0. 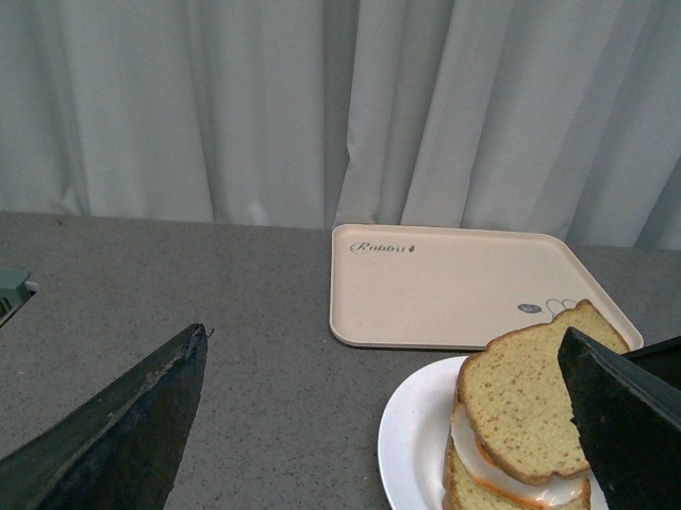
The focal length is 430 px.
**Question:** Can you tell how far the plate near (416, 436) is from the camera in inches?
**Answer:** 14.5 inches

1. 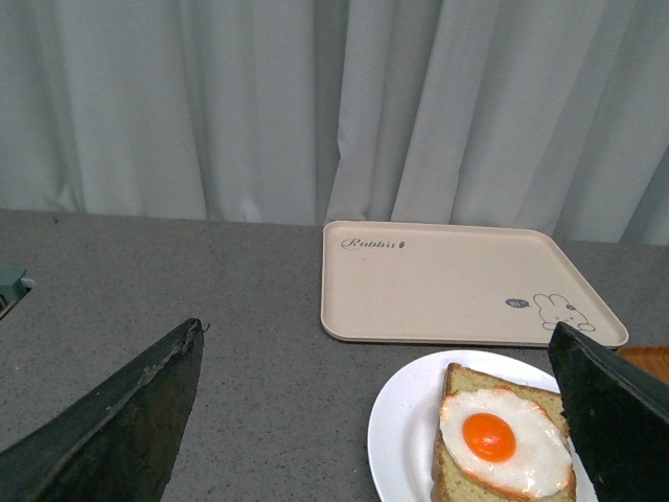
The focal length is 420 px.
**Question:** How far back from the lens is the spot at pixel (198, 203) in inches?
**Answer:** 27.1 inches

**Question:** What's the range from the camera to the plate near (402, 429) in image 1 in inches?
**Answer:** 14.5 inches

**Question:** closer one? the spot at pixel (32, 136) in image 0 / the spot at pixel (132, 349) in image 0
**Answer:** the spot at pixel (132, 349) in image 0

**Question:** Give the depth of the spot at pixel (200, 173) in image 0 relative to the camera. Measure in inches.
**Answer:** 25.9 inches

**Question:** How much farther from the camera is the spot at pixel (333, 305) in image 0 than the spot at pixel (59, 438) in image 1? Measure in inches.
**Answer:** 18.7 inches

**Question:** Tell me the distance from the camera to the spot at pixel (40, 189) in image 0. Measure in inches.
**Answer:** 26.6 inches

